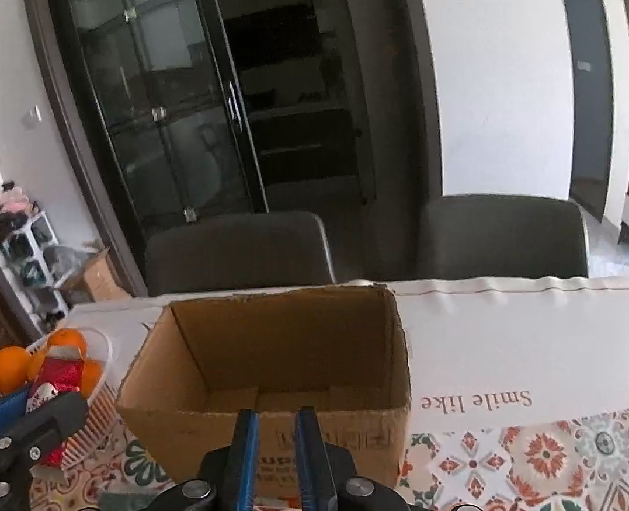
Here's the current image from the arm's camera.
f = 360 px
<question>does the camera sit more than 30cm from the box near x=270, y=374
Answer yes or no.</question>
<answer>yes</answer>
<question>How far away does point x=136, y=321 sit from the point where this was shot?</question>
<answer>60.9cm</answer>
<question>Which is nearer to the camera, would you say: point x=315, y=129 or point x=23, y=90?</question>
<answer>point x=23, y=90</answer>
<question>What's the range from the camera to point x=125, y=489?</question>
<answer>30.8cm</answer>
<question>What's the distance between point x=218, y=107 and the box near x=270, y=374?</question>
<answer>126.6cm</answer>
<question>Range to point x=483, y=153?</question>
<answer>124.8cm</answer>
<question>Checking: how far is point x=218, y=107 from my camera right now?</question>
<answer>136.0cm</answer>
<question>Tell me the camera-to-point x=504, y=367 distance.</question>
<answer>40.7cm</answer>
